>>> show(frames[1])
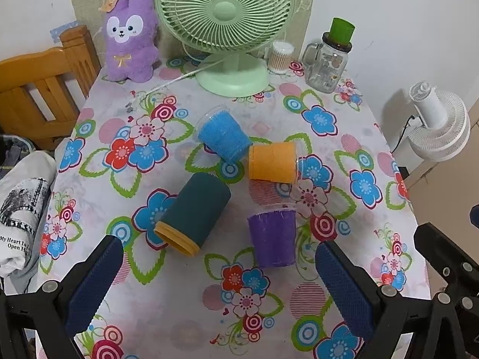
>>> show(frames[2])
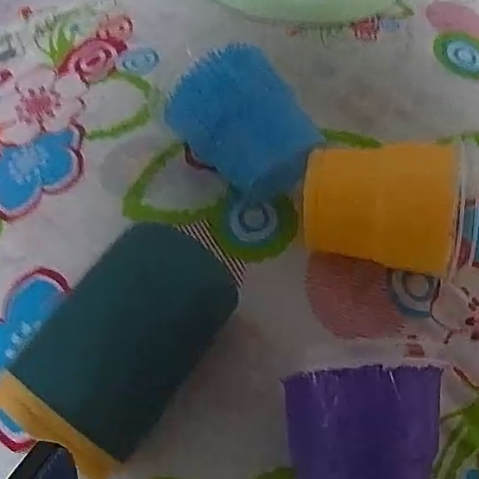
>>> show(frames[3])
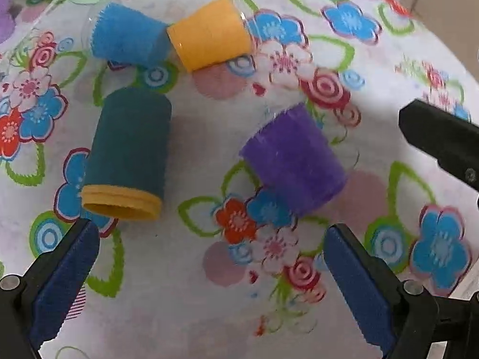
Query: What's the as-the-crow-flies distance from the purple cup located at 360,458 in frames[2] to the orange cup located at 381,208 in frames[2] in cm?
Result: 11.5 cm.
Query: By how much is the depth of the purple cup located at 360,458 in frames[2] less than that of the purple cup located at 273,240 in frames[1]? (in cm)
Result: 8.8 cm.
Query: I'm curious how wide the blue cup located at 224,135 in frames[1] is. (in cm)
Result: 8.2 cm.
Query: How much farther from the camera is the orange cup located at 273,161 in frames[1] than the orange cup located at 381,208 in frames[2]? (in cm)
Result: 10.2 cm.
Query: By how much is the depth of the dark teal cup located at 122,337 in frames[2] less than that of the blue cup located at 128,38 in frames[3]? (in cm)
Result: 7.9 cm.
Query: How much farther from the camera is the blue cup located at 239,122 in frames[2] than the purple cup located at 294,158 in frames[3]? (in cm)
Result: 5.3 cm.
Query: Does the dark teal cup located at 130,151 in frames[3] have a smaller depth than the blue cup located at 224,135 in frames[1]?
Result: Yes.
